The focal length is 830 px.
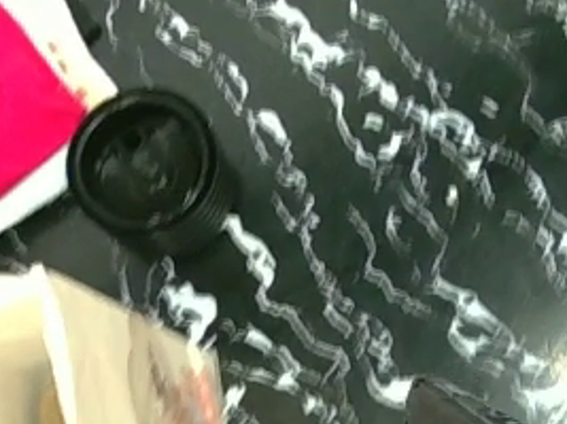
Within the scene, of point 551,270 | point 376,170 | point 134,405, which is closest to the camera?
point 134,405

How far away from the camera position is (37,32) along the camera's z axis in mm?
561

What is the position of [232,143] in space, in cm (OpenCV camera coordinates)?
(-3.5, -4.5, 55.2)

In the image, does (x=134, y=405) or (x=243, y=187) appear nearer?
(x=134, y=405)

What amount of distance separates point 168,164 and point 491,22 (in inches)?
8.72

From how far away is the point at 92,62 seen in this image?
22.39 inches

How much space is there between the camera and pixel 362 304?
509 mm

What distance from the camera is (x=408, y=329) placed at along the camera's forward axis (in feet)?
1.642

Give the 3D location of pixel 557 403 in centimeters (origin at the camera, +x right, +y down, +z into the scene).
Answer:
(15.2, 10.8, 47.7)

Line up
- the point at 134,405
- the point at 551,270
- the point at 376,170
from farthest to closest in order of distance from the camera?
the point at 376,170
the point at 551,270
the point at 134,405

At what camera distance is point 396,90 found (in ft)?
1.780

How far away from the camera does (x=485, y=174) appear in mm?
519

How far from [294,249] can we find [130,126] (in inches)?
4.99

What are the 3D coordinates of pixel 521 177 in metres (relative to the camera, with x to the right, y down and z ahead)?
(0.139, -0.020, 0.515)

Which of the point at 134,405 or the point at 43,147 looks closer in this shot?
the point at 134,405

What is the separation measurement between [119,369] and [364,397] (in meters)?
0.223

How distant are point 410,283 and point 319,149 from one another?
10.3cm

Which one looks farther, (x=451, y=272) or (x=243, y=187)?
(x=243, y=187)

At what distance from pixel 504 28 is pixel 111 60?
259mm

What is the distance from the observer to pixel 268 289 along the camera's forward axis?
1.708ft

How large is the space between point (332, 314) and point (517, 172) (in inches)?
5.44

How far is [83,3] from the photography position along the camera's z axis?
59.9cm

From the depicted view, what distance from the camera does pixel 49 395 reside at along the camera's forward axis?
46.7cm
